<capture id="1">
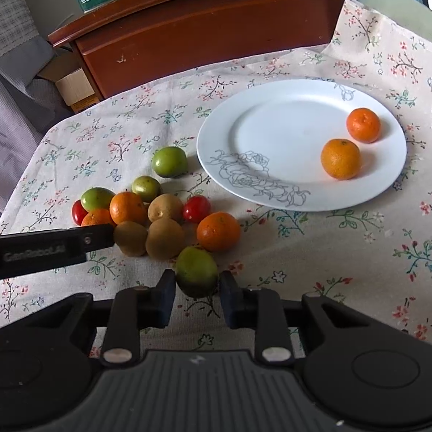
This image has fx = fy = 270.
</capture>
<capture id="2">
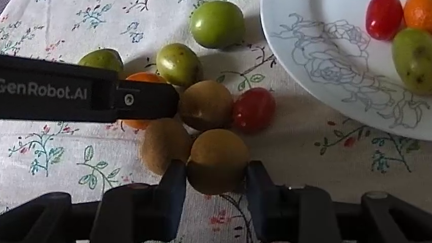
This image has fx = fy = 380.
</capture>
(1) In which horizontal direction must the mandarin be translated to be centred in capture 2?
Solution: left
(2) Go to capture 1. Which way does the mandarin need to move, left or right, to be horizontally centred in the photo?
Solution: right
